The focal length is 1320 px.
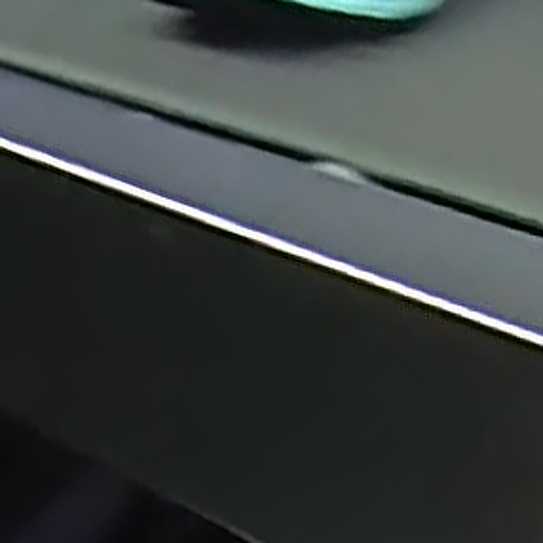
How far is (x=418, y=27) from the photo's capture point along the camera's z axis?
485 mm

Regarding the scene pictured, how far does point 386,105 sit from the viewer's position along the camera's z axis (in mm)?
443

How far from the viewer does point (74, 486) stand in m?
0.902

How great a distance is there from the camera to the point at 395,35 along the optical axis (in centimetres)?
47.8

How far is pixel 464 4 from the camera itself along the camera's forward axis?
1.671 feet
